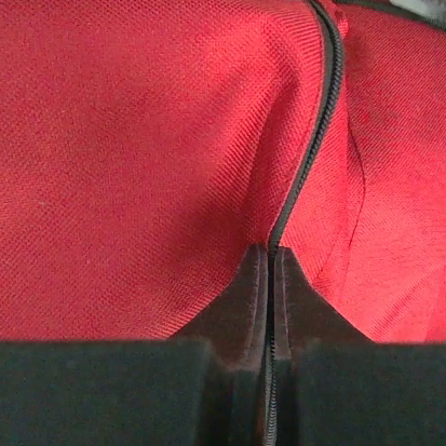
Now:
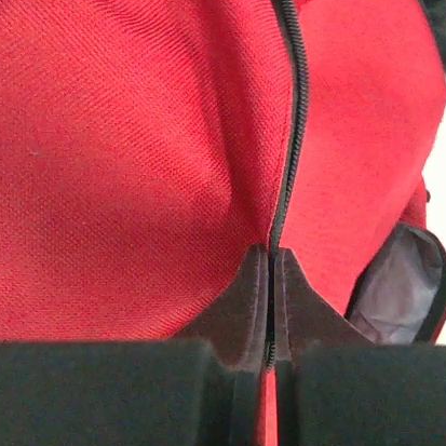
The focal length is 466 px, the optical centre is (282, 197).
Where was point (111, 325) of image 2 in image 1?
hidden
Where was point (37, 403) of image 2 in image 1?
on the gripper
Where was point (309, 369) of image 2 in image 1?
on the gripper
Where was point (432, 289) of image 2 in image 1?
out of view
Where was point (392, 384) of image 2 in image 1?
on the gripper
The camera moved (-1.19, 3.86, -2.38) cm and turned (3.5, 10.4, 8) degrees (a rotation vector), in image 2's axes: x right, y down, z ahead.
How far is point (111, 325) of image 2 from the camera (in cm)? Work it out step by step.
Match in image 1: hidden, so can't triangulate
Depth ≈ 14.4 cm
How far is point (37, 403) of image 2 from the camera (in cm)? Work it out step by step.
Match in image 1: it moves with the camera, so can't triangulate
Depth ≈ 3.1 cm
